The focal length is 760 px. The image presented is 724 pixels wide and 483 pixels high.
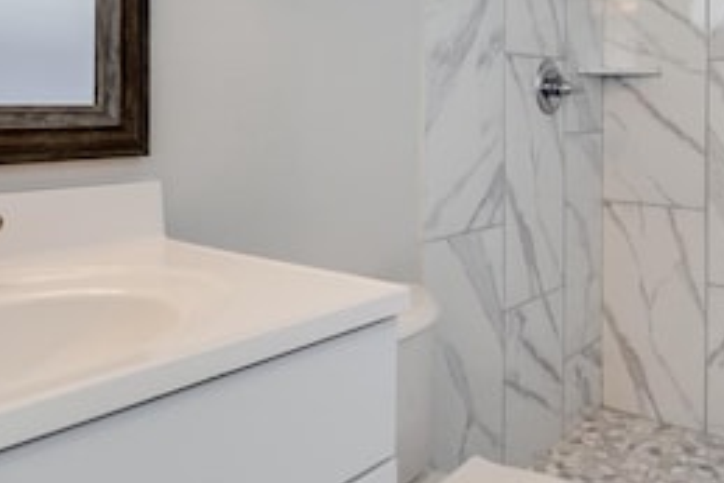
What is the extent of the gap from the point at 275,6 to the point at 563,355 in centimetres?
150

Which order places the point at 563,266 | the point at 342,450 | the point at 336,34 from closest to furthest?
the point at 342,450 < the point at 336,34 < the point at 563,266

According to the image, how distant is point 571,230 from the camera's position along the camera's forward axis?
7.80 feet

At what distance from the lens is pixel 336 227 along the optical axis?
161 centimetres

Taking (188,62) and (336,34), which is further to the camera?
(336,34)

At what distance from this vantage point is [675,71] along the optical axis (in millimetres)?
2304

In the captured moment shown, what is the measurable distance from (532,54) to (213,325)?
5.14 feet

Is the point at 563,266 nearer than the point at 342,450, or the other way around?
the point at 342,450

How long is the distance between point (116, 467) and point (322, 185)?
36.7 inches

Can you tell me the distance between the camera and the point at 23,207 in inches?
43.9

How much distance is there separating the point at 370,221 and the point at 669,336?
4.27 ft

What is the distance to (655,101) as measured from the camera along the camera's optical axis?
2.37 m

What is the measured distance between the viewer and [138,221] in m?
1.24

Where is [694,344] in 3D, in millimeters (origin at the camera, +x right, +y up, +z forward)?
(1062, -311, 2425)

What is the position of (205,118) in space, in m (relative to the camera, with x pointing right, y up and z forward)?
(-0.27, 0.22, 1.33)

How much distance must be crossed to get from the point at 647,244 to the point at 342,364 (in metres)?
1.86

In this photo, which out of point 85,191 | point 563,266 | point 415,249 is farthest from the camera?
point 563,266

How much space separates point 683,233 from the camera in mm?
2379

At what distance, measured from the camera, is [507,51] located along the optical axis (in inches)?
78.7

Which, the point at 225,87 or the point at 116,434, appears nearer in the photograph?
the point at 116,434

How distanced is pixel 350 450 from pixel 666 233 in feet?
5.97

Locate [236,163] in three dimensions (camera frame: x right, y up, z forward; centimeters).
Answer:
(-22, 15, 140)

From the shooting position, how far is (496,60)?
1.96 m
